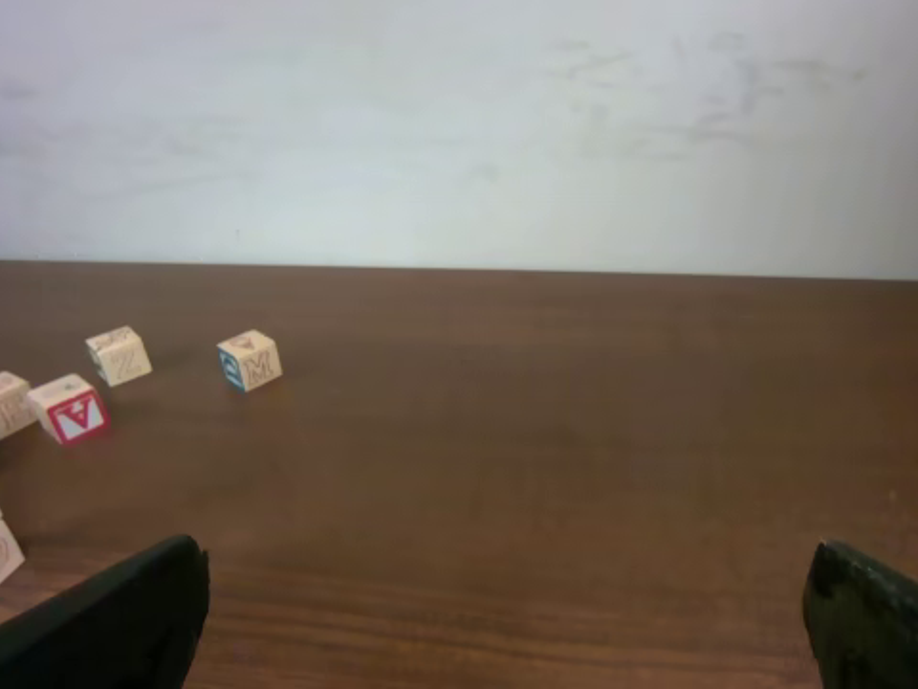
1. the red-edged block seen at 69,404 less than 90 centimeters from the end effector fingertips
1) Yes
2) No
1)
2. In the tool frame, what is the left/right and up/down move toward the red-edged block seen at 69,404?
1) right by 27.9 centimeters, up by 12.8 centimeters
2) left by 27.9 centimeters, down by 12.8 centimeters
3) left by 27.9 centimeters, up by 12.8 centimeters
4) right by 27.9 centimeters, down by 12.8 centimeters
2)
